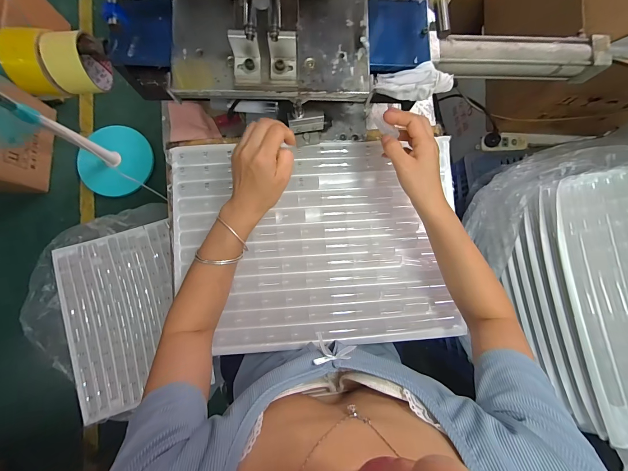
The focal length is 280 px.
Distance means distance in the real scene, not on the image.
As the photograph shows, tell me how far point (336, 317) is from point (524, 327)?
457 mm

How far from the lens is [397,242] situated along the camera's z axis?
0.463 m

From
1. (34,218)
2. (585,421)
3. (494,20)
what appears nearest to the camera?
(585,421)

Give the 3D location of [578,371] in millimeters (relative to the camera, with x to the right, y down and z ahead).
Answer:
(481, 247, 515)

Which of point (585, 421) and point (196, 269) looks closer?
point (196, 269)

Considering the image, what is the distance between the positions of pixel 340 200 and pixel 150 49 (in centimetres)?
33.7

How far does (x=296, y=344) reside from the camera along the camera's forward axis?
446 millimetres

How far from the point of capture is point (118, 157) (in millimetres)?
1075

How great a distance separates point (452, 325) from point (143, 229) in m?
0.783

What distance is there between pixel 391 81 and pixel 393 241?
9.24 inches

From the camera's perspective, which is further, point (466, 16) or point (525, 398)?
point (466, 16)

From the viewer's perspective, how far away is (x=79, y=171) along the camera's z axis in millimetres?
1077

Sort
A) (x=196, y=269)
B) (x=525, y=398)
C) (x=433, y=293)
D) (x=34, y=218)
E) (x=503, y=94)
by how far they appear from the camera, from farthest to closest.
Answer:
(x=34, y=218), (x=503, y=94), (x=433, y=293), (x=196, y=269), (x=525, y=398)

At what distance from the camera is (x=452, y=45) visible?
41.6cm

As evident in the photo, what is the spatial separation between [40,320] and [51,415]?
28.73 inches

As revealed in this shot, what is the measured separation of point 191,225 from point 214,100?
20.0 cm

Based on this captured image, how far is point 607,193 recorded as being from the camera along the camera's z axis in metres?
0.487

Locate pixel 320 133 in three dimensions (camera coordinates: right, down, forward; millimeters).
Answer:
(11, -167, 465)

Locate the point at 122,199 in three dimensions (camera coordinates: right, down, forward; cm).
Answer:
(-76.0, -14.2, 111.9)

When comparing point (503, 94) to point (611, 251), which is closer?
point (611, 251)

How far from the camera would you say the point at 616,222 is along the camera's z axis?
0.489m

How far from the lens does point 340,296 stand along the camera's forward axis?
45.5cm

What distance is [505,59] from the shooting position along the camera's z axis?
0.427 metres
